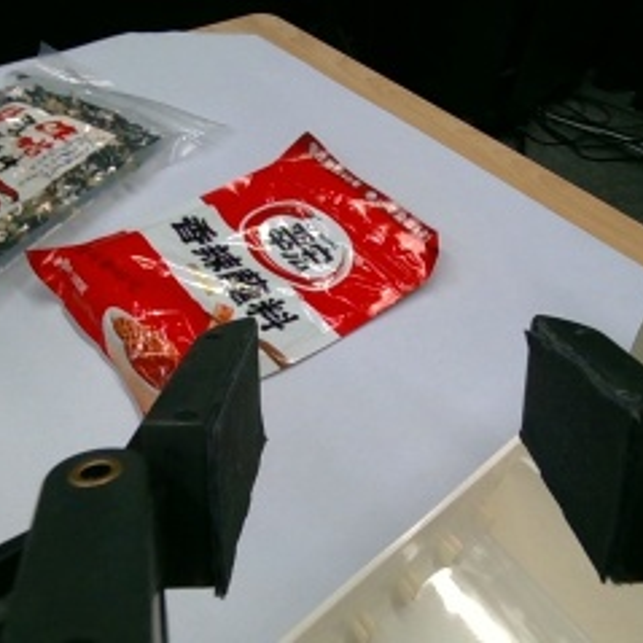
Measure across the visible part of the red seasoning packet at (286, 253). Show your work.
True size ≈ 21.3 cm
Endpoints: (93, 336), (400, 206)
Size in pixels = √((400 - 93)² + (336 - 206)²) = 333 px
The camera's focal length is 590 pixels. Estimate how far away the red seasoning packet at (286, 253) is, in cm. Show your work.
Depth = focal length · true size / size in pixels = 590 · 21.3 / 333 = 37.7 cm
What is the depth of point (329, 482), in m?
0.282
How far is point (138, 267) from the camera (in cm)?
33.7
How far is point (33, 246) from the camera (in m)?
0.363
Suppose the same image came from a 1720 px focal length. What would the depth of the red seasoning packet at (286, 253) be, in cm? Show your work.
Depth = focal length · true size / size in pixels = 1720 · 21.3 / 333 = 110.0 cm
